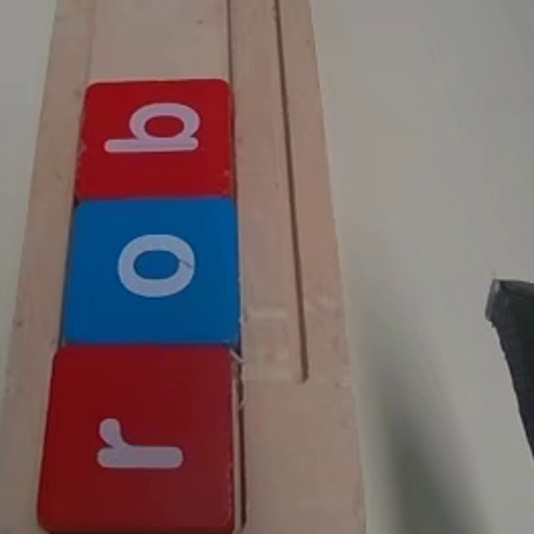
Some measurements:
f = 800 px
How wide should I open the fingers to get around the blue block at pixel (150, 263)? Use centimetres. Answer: Maybe 3.1 cm.
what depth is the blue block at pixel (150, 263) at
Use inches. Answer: Depth: 5.8 in.
